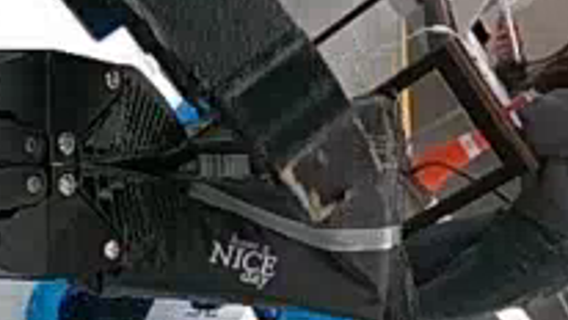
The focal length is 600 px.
Please determine whether the point at <439, 260> is closer to the camera than the point at <505, 144>. Answer: no
What's the distance to the point at <505, 222> from the camera position? Roughly is fine. Use a full sentence. Answer: The point at <505, 222> is at a depth of 1.5m.
Check: the point at <514, 230> nearer than 2.1m to camera? Answer: yes
From the point at <514, 230>, how far is the point at <439, 260>? Roughly is fine. Use a full sentence. Answer: distance from the point at <514, 230> to the point at <439, 260> is roughly 0.3m
Distance of the point at <428, 213> from camera < 0.6m? Answer: no
Estimate the distance that separates the point at <481, 4> and the point at <561, 274>. Roughly is fine. Use a full sentence. Answer: The point at <481, 4> and the point at <561, 274> sit about 0.7m from each other.
So how far away from us is the point at <561, 274> in this picture? Roughly is fine. Use a full sentence. Answer: The depth of the point at <561, 274> is 1.4m.
